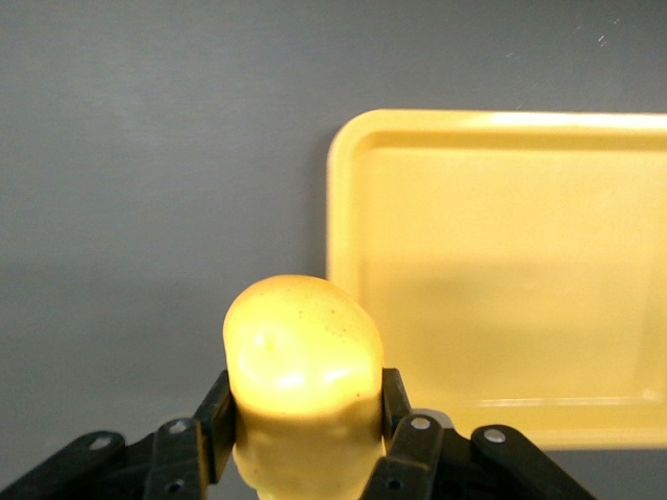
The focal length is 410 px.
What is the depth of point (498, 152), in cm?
31.2
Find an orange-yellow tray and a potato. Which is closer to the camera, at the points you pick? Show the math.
Orange-yellow tray: at (499, 281), depth ≈ 32.9 cm
Potato: at (303, 365), depth ≈ 12.3 cm
Compare the depths: 12.3 < 32.9
Answer: potato
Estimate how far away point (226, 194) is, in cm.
31.1
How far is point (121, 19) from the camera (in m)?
0.287
